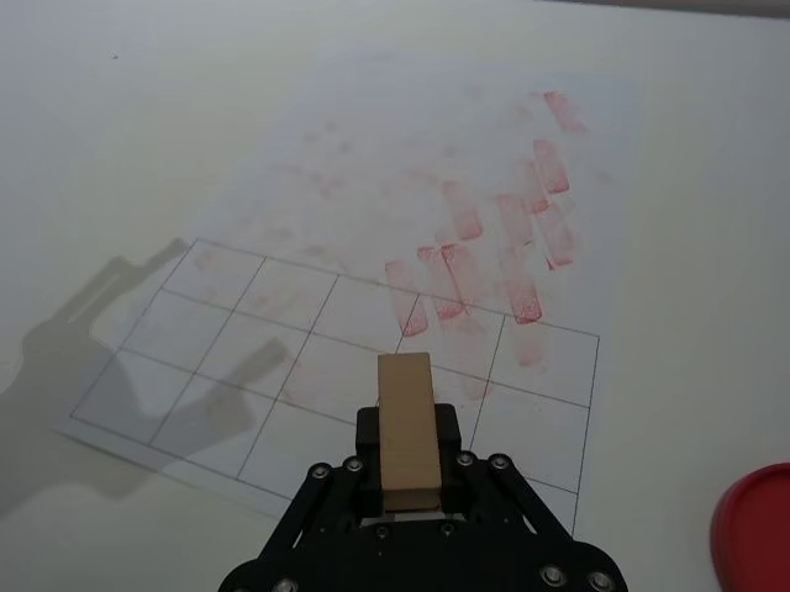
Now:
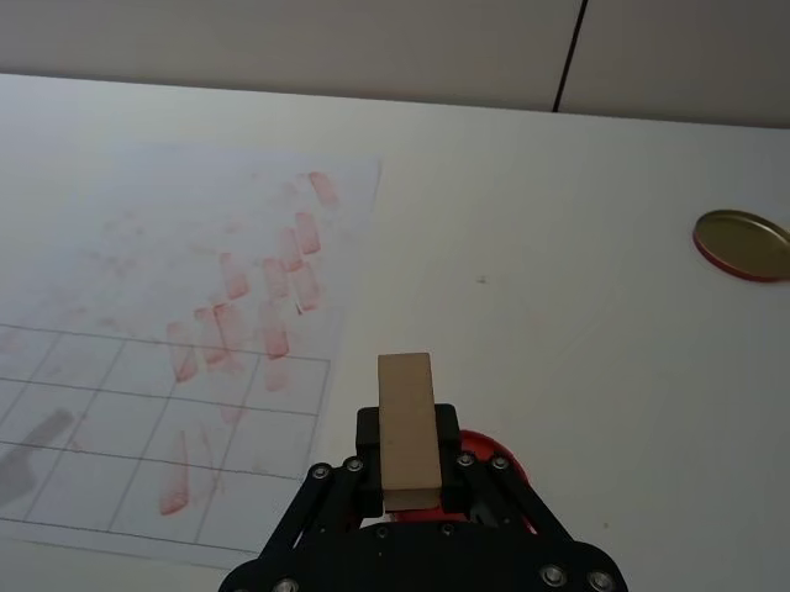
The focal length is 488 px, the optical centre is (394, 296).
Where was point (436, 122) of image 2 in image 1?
[706, 39]
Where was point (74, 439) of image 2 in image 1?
[287, 389]
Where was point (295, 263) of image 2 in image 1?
[539, 204]
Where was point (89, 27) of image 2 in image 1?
out of view
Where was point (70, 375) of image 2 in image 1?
[277, 310]
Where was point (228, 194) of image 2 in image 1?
[447, 111]
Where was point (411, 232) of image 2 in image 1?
[690, 179]
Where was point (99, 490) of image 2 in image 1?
[320, 457]
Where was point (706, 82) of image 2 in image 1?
out of view
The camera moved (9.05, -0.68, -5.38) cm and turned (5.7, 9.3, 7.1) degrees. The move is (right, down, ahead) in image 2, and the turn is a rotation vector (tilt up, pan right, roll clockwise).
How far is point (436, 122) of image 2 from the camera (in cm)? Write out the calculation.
Same point in image 1: (706, 39)
Lens distortion: small
With the camera's turn undone = (706, 39) rotated by (-5.7, -9.3, -7.1) degrees = (567, 88)
Disparity in x = 567 - 436 = 131 px
Pixels from centre = 567 - 394 = 173 px
Depth = (focal length * move right - pixels from centre * move ahead) / disparity = (488 * 9.05 - 173 * (-5.38)) / 131 = (4416.4 - (-930.74)) / 131 = 5347.14 / 131 = 40.8 cm
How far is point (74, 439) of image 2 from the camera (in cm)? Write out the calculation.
Same point in image 1: (287, 389)
Lens distortion: small
With the camera's turn undone = (287, 389) rotated by (-5.7, -9.3, -7.1) degrees = (213, 465)
Disparity in x = 213 - 74 = 139 px
Pixels from centre = 213 - 394 = -181 px
Depth = (focal length * move right - pixels from centre * move ahead) / disparity = (488 * 9.05 - (-181) * (-5.38)) / 139 = (4416.4 - 973.78) / 139 = 3442.62 / 139 = 24.8 cm
